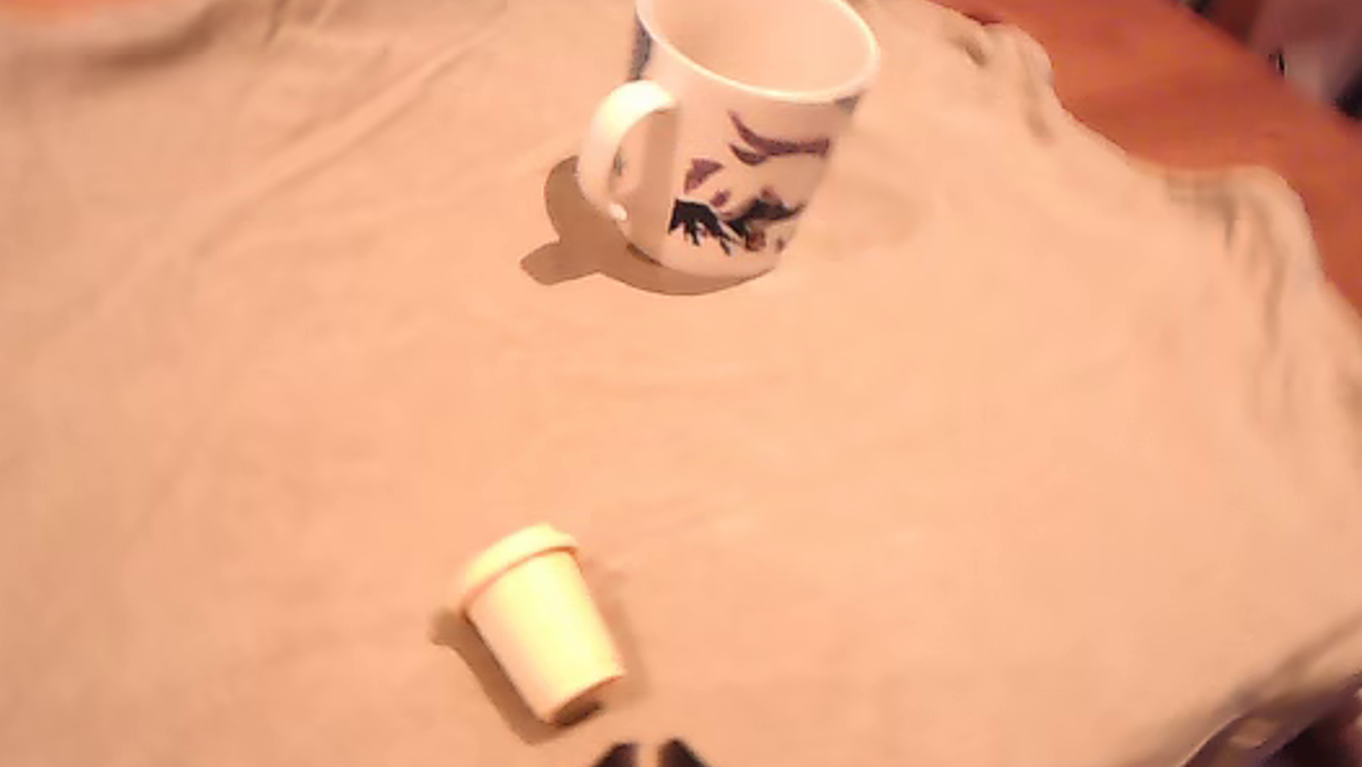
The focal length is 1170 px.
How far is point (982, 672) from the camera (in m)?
0.333
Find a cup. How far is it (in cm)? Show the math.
Pixel: (731, 110)
Opposite edges: (633, 72), (823, 165)
Span in the image = √((823 − 633)² + (165 − 72)²) = 212 px
Real span ≈ 7.1 cm
Distance = focal length × real span / span in the image = 1170 × 7.1 / 212 = 39.2 cm
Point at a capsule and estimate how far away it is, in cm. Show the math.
Pixel: (542, 623)
Opposite edges: (492, 547), (602, 694)
Span in the image = √((602 − 492)² + (694 − 547)²) = 184 px
Real span ≈ 4.5 cm
Distance = focal length × real span / span in the image = 1170 × 4.5 / 184 = 28.6 cm
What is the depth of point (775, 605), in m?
0.334
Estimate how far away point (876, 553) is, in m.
0.354
